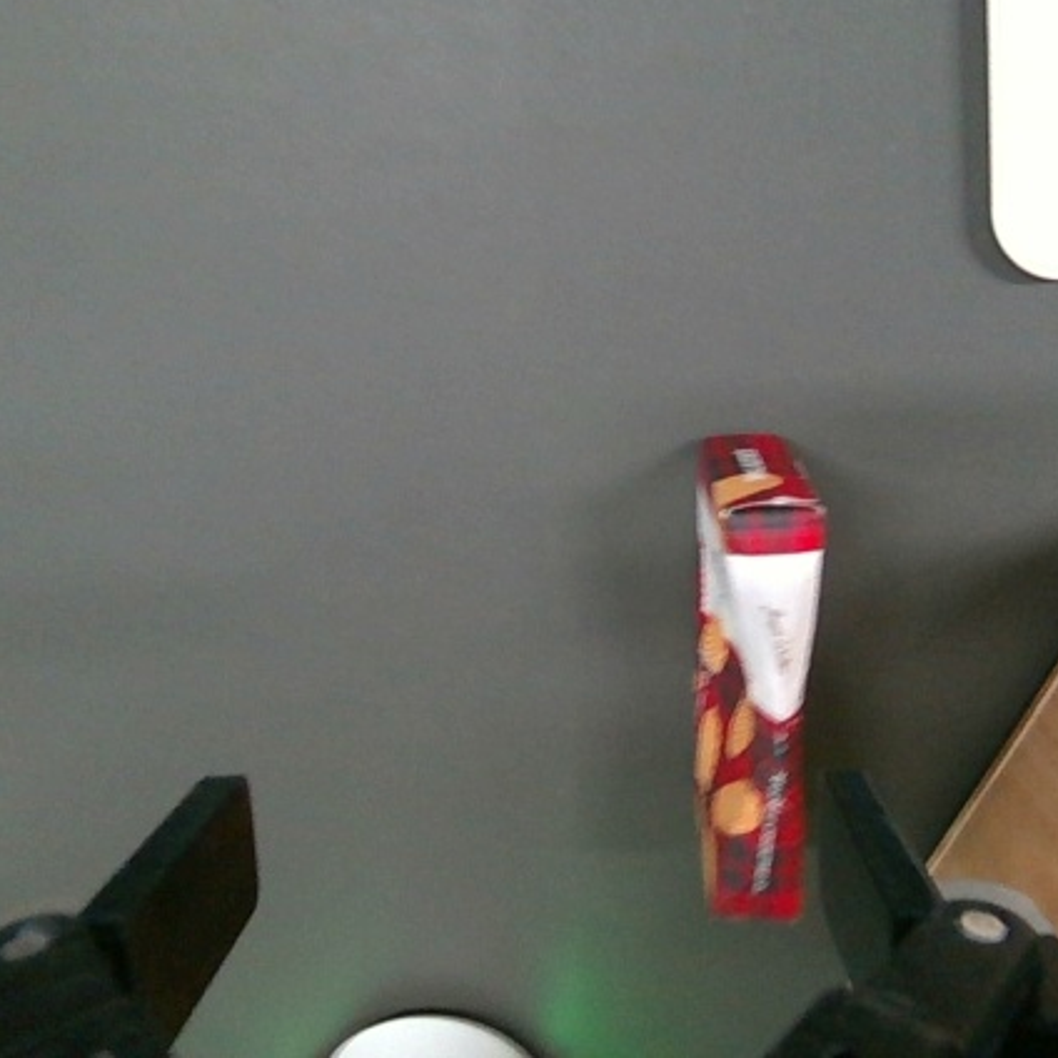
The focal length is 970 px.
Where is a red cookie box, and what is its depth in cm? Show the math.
Location: (757, 672)
Edges: (757, 917), (763, 435)
Span in pixels = √((763 − 757)² + (917 − 435)²) = 482 px
True span ≈ 22.1 cm
Distance from the camera = focal length × true span / span in pixels = 970 × 22.1 / 482 = 44.5 cm
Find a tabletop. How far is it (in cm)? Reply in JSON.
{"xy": [293, 358], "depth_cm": 47.8}
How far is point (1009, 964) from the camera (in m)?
0.10
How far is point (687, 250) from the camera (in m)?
0.45
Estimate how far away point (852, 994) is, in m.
0.09
